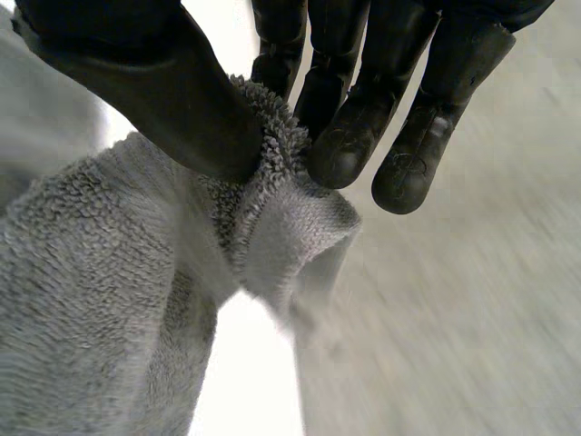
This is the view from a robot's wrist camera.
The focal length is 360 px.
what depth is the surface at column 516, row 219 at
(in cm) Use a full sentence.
The range from the camera to the surface at column 516, row 219 is 54.7 cm.
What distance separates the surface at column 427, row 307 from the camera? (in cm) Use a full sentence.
From the lens, the surface at column 427, row 307 is about 57.1 cm away.
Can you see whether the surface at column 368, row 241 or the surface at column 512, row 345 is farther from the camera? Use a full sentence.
Of the surface at column 368, row 241 and the surface at column 512, row 345, the one farther from the camera is the surface at column 368, row 241.
